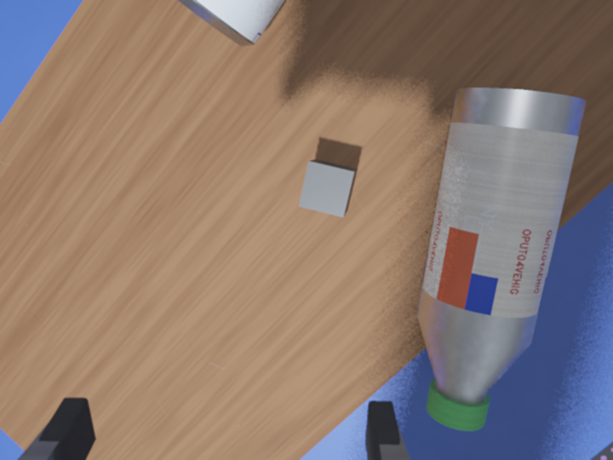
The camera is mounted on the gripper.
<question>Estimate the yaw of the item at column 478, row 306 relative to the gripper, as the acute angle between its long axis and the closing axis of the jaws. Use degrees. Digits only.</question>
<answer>84</answer>
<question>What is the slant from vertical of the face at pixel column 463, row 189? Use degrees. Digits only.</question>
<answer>45</answer>
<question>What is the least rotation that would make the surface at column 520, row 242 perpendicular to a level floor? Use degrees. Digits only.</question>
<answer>76</answer>
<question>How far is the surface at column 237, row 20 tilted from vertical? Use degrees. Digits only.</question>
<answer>32</answer>
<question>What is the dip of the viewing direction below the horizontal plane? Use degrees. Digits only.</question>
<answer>75</answer>
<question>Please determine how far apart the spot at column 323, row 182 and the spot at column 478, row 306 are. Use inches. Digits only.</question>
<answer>4</answer>
